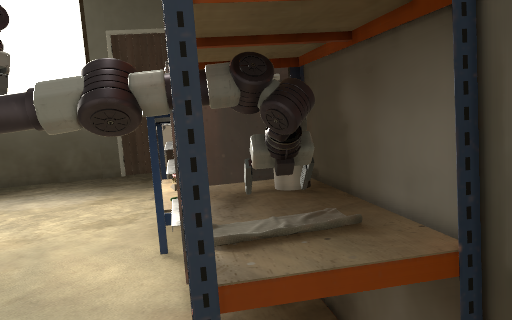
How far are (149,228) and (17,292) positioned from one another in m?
1.12

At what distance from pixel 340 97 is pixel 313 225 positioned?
47.8 centimetres

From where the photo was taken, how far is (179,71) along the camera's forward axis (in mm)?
572

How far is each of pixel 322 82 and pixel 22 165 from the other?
5823 millimetres

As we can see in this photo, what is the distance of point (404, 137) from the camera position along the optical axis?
88.1 cm

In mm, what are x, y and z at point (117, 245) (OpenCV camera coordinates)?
(-869, 537, 2745)

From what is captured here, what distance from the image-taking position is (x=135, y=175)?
6284 millimetres

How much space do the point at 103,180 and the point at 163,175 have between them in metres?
2.56

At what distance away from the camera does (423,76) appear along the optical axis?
31.30 inches

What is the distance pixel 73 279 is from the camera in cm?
219.4

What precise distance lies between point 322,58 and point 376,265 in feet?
2.61

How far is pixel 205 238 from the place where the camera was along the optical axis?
59.8 cm

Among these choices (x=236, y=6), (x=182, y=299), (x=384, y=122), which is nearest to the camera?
(x=236, y=6)

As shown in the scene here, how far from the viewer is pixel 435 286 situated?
0.82m

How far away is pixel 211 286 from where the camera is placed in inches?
23.86

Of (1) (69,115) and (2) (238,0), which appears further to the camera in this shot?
(1) (69,115)

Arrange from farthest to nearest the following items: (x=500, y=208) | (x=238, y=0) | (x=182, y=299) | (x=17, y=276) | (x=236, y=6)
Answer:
(x=17, y=276), (x=182, y=299), (x=236, y=6), (x=500, y=208), (x=238, y=0)

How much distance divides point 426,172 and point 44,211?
3997 mm

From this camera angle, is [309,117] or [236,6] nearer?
[236,6]

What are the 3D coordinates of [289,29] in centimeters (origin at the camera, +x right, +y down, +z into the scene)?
(7.5, -29.3, 98.4)

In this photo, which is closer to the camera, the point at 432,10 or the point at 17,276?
the point at 432,10

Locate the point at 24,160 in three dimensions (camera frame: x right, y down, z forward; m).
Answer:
(-3.188, 0.007, 6.025)

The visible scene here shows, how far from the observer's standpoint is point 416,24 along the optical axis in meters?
0.80
